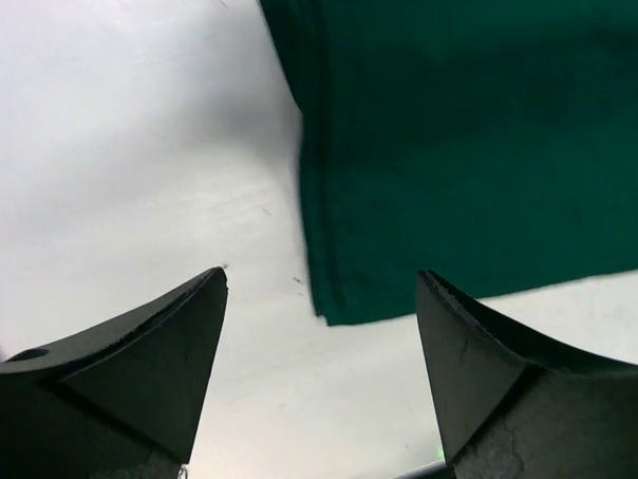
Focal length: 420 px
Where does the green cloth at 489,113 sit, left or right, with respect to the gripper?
Right
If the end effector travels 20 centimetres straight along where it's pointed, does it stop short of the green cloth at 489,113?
No
